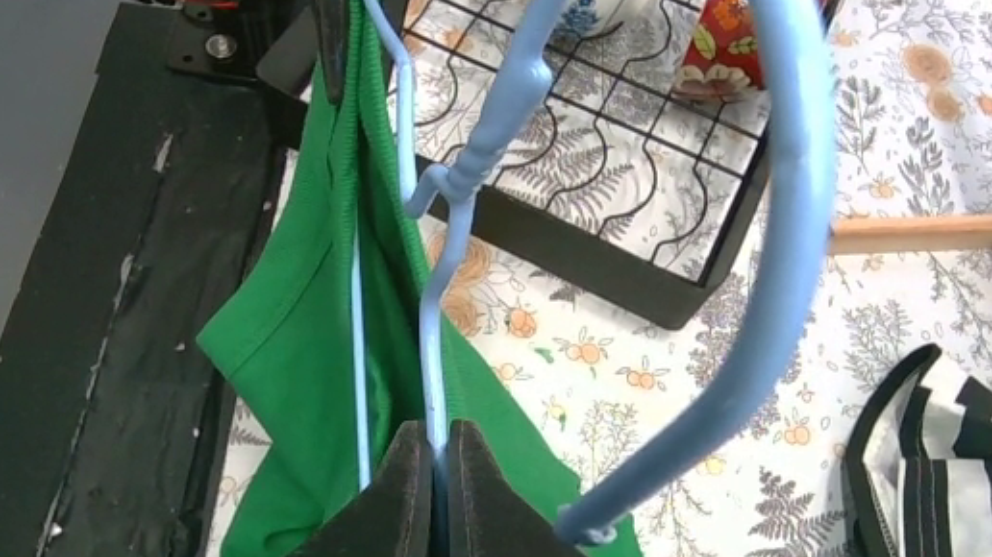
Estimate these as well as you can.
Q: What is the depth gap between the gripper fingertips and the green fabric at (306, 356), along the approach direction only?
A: I'd say 11.7 centimetres.
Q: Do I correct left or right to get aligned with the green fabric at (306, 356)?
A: Left, no doubt.
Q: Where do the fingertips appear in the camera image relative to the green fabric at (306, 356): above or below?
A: In the camera image, the fingertips are below the green fabric at (306, 356).
